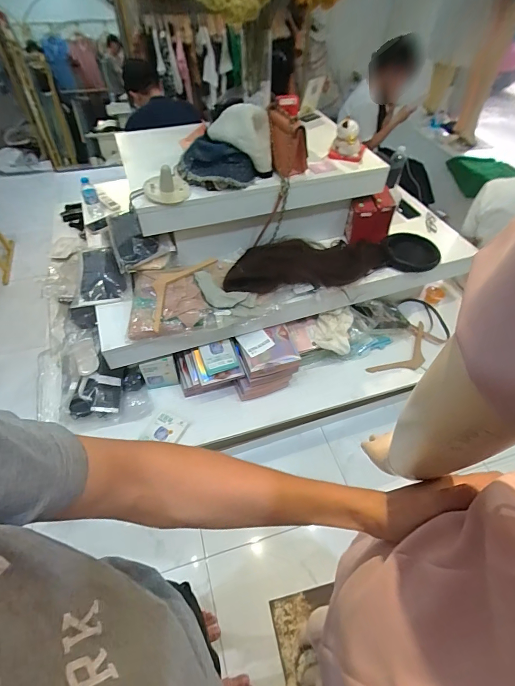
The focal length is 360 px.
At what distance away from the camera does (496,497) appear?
0.267 metres

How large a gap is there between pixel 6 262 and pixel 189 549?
1.834m

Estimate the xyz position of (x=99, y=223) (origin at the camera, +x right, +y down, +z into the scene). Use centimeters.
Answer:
(-66.0, -50.0, 149.7)

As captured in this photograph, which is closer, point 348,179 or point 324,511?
point 324,511

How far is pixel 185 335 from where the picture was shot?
114.2cm

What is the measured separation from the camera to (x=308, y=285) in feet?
3.990

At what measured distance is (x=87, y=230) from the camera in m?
1.451

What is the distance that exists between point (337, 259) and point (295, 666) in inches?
50.82

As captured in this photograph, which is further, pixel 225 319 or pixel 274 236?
pixel 274 236

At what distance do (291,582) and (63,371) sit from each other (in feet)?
3.696

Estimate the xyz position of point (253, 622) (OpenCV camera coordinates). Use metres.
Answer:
(-0.013, 0.917, 1.176)

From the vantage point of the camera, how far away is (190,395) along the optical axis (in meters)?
1.342

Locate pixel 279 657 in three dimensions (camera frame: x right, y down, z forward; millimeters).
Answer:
(67, 974, 1114)

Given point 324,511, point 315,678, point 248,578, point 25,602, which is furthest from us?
point 248,578

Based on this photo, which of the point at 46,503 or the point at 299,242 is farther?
the point at 299,242

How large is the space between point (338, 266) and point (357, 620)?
105.7 cm

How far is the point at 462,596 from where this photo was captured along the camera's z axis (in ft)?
0.840

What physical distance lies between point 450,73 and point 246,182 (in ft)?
4.773

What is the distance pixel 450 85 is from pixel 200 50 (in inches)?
49.13

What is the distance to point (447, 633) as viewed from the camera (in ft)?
0.850

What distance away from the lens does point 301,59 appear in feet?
6.420

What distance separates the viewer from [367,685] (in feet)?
1.027

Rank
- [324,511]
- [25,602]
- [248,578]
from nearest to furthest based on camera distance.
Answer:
1. [25,602]
2. [324,511]
3. [248,578]
